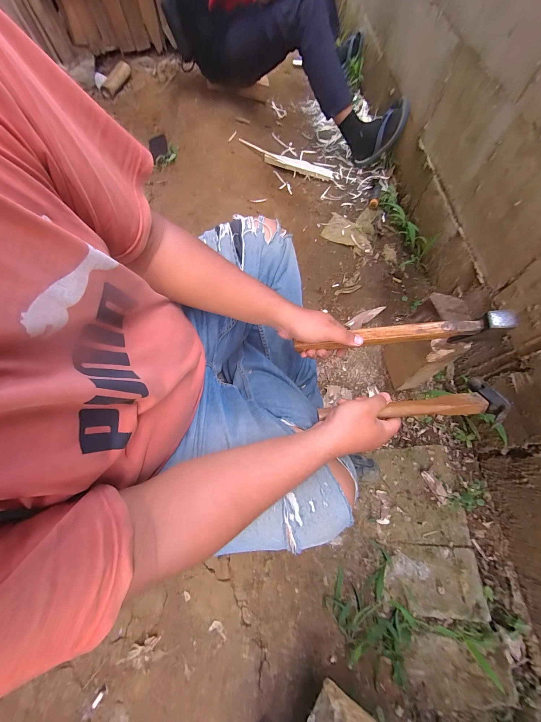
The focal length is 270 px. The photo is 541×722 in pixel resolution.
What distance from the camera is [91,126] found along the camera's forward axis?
0.877 feet

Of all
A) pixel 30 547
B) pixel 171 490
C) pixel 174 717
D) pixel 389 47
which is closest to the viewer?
pixel 30 547

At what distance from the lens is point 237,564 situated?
563 mm

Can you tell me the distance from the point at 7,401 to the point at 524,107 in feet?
2.920

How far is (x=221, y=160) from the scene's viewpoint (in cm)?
99.5

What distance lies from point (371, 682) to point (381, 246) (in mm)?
1076

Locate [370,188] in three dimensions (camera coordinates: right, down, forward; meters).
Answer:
(0.362, -0.623, 1.002)

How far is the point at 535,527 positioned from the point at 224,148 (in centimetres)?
140.3

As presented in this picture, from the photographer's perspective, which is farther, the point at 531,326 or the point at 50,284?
the point at 531,326

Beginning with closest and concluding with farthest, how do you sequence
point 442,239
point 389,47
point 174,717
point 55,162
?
point 55,162, point 174,717, point 442,239, point 389,47

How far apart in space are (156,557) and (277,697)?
1.636ft

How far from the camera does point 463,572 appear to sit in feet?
1.768

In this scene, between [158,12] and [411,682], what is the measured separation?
254.5 cm

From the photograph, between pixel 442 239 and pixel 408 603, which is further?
pixel 442 239

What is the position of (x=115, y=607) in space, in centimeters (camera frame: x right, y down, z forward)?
(-13.4, 21.3, 22.0)

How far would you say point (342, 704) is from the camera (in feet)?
1.309

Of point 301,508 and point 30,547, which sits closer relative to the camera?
point 30,547

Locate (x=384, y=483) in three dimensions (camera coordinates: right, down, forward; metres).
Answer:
(0.265, 0.289, 0.621)

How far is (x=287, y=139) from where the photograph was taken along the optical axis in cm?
111.6

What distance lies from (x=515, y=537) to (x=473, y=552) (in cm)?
8.5

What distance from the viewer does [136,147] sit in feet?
1.027

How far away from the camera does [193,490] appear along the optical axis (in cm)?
29.9

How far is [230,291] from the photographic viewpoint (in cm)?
41.8
